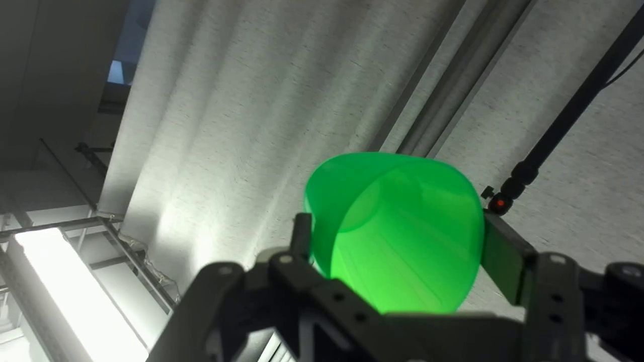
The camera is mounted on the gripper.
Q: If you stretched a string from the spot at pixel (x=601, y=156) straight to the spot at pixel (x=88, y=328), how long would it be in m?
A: 1.8 metres.
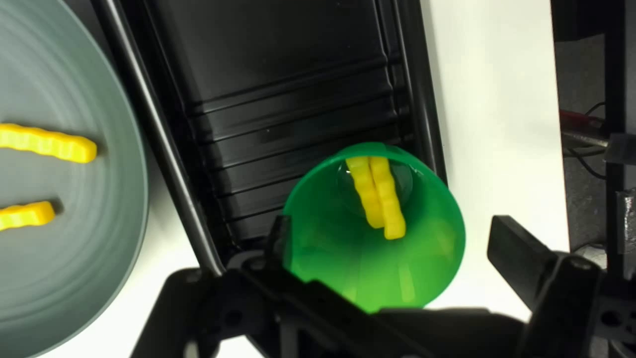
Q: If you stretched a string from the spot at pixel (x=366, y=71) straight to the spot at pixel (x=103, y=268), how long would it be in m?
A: 0.2 metres.
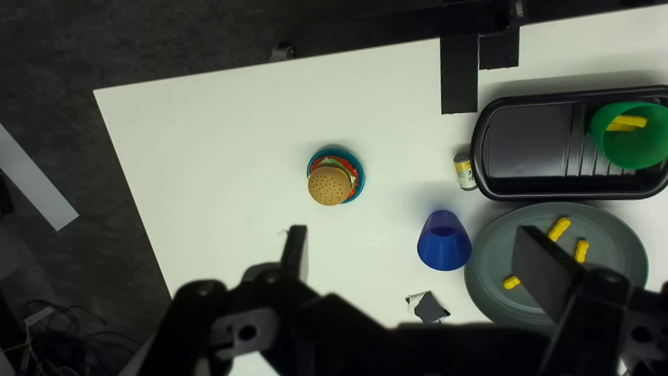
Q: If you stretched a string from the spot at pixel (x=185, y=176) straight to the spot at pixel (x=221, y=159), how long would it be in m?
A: 0.1 metres.
